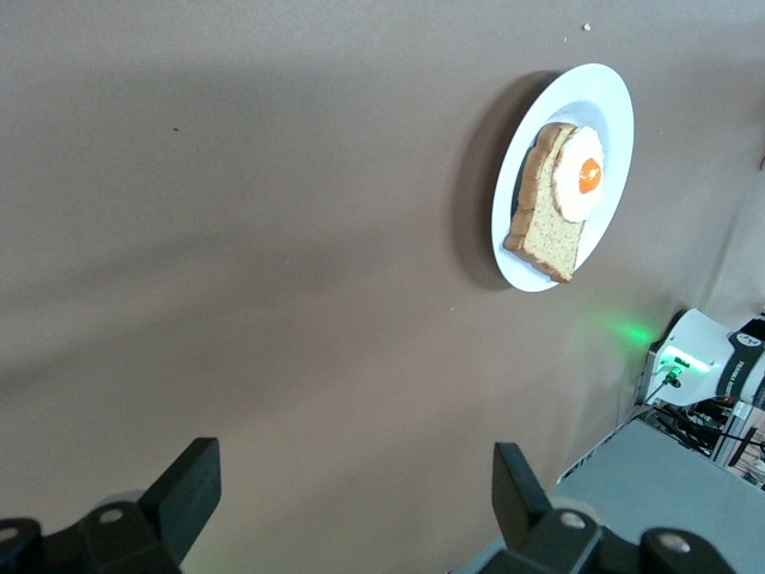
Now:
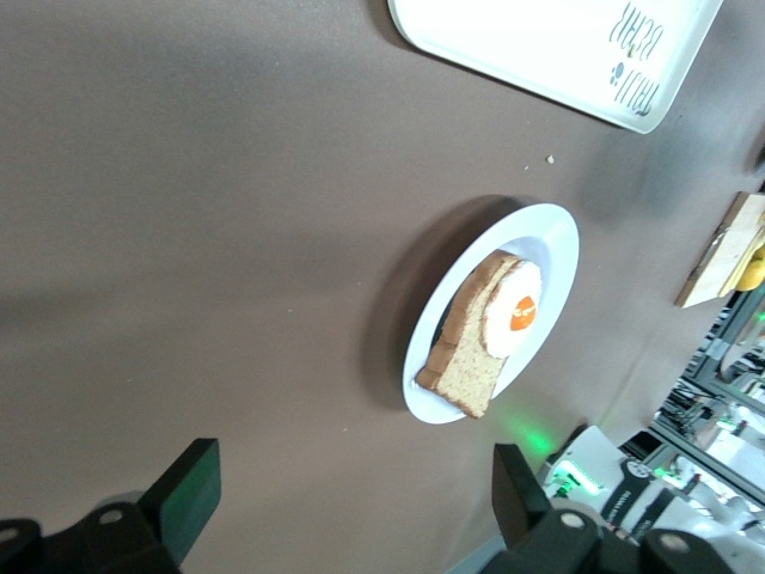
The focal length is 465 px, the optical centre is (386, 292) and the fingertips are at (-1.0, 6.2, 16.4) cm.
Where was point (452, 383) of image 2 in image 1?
[536, 244]
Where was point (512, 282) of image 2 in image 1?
[572, 147]
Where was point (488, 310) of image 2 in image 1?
[555, 175]
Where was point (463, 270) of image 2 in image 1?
[523, 141]
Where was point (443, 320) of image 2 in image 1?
[516, 191]
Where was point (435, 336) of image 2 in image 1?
[513, 207]
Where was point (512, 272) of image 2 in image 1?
[570, 137]
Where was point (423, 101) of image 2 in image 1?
out of view
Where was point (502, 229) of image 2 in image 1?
[551, 95]
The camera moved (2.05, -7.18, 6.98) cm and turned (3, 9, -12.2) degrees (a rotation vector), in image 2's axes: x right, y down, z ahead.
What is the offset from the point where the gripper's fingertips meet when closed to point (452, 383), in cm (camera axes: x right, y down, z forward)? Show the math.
Same point in image 1: (536, 244)
Lens distortion: small
Corrected for the turn = (536, 244) rotated by (-3, -9, 12.2) degrees = (463, 294)
Parallax in y = 294 - 383 = -89 px
Pixels from centre = 294 - 292 = 2 px
Depth = (focal length * move down - pixels from centre * move ahead) / parallax = (465 * (-7.18) - 2 * 6.98) / (-89) = (-3338.7 - 13.96) / (-89) = -3352.66 / (-89) = 37.7 cm
Right of the camera = (x - centre x) * depth / focal length = (452 - 386) * 37.7 / 465 = 5.4 cm
Down from the camera = (y - centre y) * depth / focal length = (383 - 292) * 37.7 / 465 = 7.4 cm
Offset = (right, down, depth) - fingertips = (5.4, 7.4, 37.7) - (-1.0, 6.2, 16.4) = (6.4, 1.2, 21.3) cm
Between the fingers? no
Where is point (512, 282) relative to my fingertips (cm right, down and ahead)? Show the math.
Same point in image 1: (572, 147)
Lens distortion: small
Corrected for the turn = (572, 147) rotated by (-3, -9, 12.2) degrees = (512, 212)
Parallax in y = 212 - 282 = -70 px
Pixels from centre = 212 - 292 = -80 px
Depth = (focal length * move down - pixels from centre * move ahead) / parallax = (465 * (-7.18) - (-80) * 6.98) / (-70) = (-3338.7 - (-558.4)) / (-70) = -2780.3 / (-70) = 39.7 cm
Right of the camera = (x - centre x) * depth / focal length = (512 - 386) * 39.7 / 465 = 10.8 cm
Down from the camera = (y - centre y) * depth / focal length = (282 - 292) * 39.7 / 465 = -0.9 cm
Offset = (right, down, depth) - fingertips = (10.8, -0.9, 39.7) - (-1.0, 6.2, 16.4) = (11.8, -7.1, 23.3) cm
Between the fingers? no
